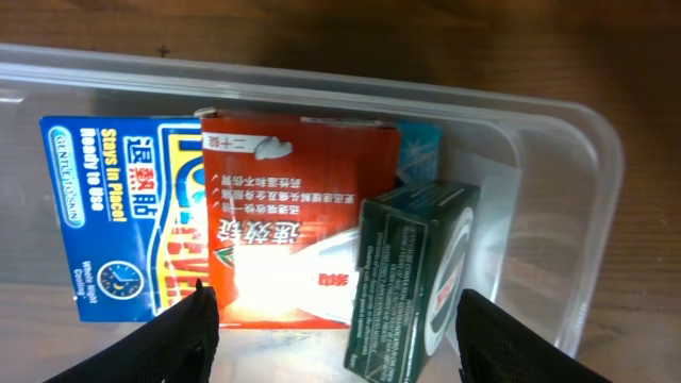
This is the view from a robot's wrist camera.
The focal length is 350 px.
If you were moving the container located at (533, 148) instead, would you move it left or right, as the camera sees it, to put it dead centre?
left
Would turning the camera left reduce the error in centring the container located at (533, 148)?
no
